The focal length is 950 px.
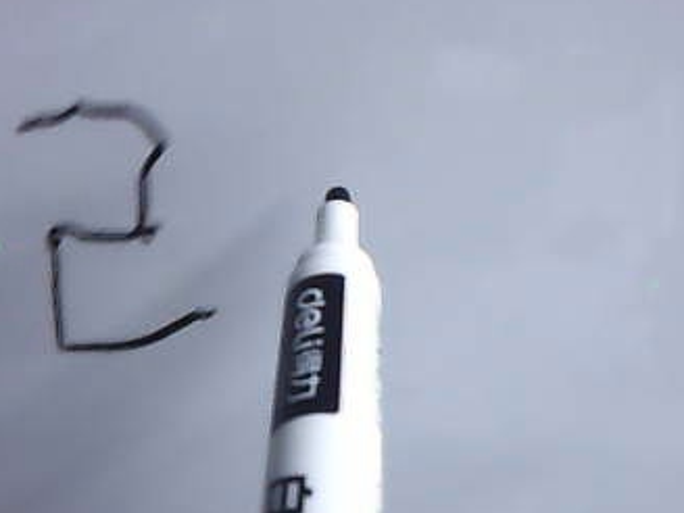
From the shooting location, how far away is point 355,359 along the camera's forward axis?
131 mm

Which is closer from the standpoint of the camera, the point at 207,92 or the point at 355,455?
the point at 355,455

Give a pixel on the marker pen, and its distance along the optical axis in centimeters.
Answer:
(313, 505), 11.1 centimeters

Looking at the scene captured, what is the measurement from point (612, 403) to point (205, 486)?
0.112 m

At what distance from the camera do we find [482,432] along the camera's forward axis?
0.237m

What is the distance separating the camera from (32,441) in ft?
0.860

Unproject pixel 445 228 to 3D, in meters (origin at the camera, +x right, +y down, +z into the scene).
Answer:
(0.023, -0.006, 0.214)

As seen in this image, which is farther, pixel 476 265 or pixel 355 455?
pixel 476 265

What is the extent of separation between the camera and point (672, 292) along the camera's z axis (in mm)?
212

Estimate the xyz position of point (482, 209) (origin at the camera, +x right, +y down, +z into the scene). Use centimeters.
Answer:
(3.1, -1.0, 21.1)

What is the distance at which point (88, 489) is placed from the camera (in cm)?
26.7

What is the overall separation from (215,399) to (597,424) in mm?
98

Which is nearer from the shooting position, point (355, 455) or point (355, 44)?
point (355, 455)

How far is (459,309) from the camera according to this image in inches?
8.77

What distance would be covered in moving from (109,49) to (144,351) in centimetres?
7.6

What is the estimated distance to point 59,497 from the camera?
0.270m

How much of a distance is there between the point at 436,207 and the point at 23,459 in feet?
0.455

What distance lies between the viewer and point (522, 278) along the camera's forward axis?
0.710 feet
